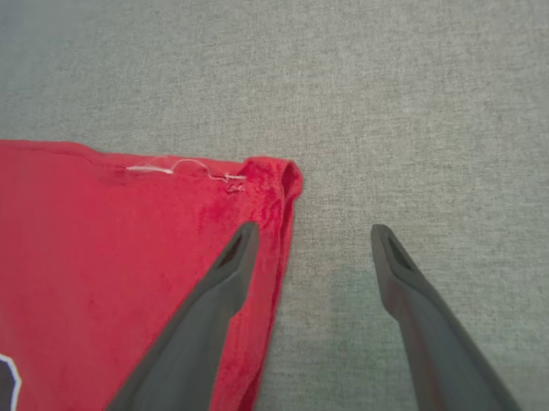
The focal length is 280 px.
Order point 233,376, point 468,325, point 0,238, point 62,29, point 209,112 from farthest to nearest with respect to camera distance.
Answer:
point 62,29 → point 0,238 → point 209,112 → point 233,376 → point 468,325

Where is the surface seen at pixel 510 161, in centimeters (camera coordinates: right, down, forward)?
(10.1, -1.9, 10.9)

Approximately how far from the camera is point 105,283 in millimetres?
153

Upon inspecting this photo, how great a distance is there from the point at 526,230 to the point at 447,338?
0.078m

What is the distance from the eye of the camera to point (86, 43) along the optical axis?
0.666 ft

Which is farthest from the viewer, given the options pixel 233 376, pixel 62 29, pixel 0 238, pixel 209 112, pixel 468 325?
pixel 62 29

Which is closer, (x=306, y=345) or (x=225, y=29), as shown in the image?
(x=306, y=345)

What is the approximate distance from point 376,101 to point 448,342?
0.109 metres

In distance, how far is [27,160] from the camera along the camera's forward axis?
0.187 m

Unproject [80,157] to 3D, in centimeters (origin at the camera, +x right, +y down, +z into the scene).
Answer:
(-11.3, -2.8, 17.3)

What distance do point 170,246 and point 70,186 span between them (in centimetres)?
7.8

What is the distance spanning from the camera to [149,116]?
16.8 centimetres

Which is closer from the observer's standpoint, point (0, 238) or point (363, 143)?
point (363, 143)

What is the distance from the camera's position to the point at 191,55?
17.0 cm

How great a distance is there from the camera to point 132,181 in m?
0.159

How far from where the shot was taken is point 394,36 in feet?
0.447

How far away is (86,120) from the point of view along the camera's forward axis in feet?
0.601

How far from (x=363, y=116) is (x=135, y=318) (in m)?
0.149

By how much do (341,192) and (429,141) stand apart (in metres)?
0.046

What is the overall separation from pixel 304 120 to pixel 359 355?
11.1 cm

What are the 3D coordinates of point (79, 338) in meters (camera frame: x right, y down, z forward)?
(-0.101, 0.069, 0.152)

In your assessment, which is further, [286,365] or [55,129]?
[55,129]

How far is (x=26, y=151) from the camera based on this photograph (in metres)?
0.189
